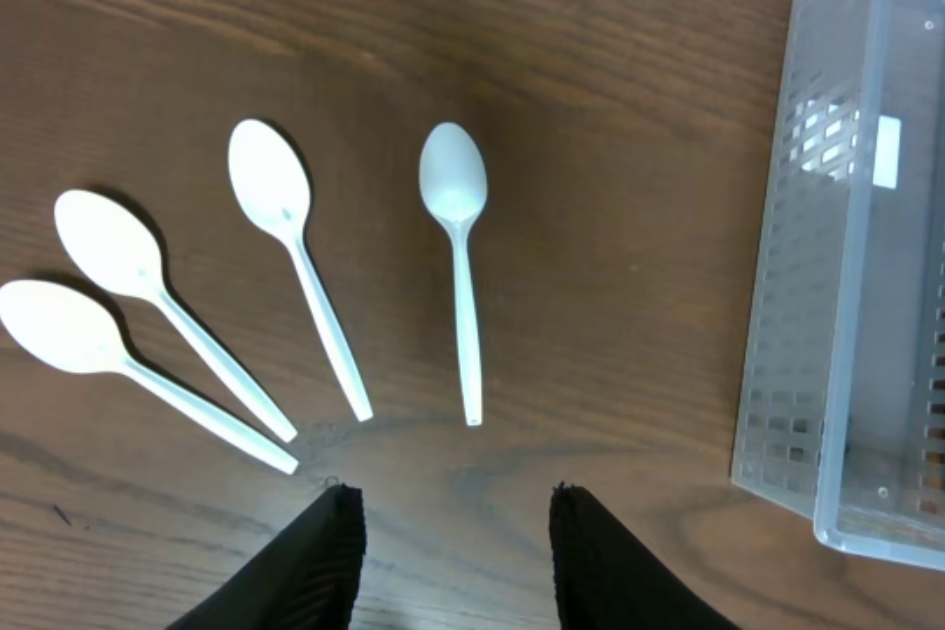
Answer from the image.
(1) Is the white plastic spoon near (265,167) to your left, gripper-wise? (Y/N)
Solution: Y.
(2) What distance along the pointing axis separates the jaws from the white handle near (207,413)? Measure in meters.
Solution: Approximately 0.170 m.
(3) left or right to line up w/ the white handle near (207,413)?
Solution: Left.
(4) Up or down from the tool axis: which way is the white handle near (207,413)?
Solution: Down.
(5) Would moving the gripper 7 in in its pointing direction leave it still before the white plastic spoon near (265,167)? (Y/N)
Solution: Y.
